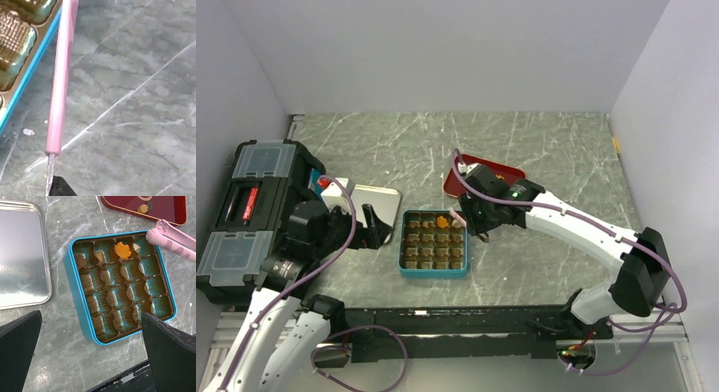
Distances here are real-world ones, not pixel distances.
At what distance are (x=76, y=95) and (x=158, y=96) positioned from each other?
0.185 ft

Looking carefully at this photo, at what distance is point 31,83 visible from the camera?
10.44 inches

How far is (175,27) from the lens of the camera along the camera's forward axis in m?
0.26

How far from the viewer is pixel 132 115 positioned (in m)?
0.28

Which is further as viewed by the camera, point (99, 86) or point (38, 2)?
point (99, 86)

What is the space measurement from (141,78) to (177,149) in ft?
0.20

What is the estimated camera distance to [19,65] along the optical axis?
253 mm

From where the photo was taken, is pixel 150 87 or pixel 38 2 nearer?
pixel 38 2

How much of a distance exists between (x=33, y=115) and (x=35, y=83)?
24 millimetres

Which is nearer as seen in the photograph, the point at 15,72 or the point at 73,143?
the point at 15,72

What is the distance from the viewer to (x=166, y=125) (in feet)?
0.91

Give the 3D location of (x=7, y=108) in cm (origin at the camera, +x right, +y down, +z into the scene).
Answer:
(-5.2, 0.6, 20.9)

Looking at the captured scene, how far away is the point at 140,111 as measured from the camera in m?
0.28

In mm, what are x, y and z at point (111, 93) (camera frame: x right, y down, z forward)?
(8, -3, 270)

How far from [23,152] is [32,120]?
0.03m

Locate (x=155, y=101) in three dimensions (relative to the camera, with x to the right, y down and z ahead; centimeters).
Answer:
(3.8, 0.3, 27.3)

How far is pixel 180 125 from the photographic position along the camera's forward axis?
27.9 cm

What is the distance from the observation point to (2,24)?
250mm

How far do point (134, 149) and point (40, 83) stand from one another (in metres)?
0.08

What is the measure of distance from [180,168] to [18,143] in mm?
121

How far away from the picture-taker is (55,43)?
25.8 cm
